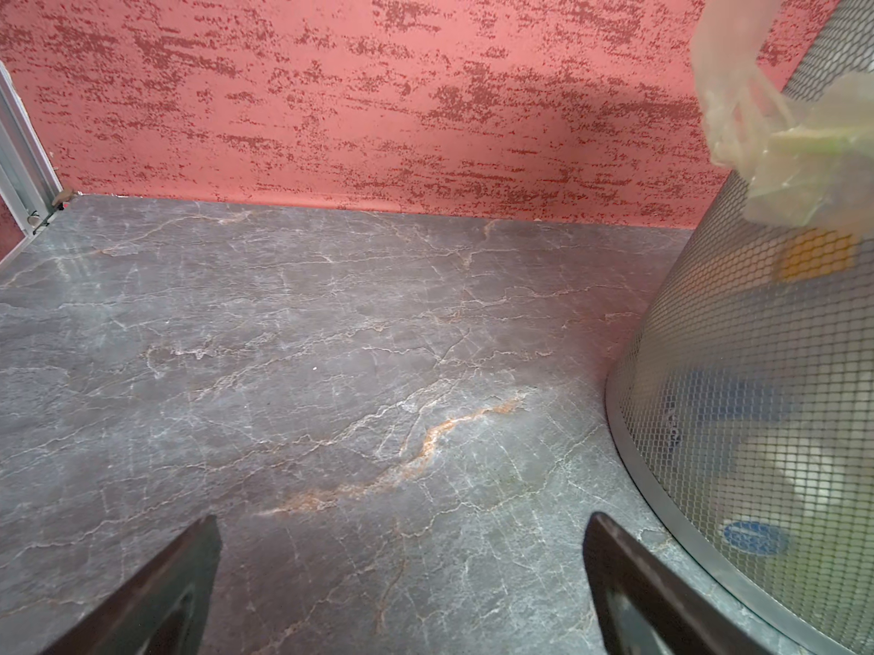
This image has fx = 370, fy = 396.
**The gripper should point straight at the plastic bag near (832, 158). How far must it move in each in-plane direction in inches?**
Just 5 in to the right and 3 in up.

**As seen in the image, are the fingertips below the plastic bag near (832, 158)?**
Yes.

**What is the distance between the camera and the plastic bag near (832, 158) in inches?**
The depth is 5 in.

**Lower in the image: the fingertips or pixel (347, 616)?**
Pixel (347, 616) is lower in the image.

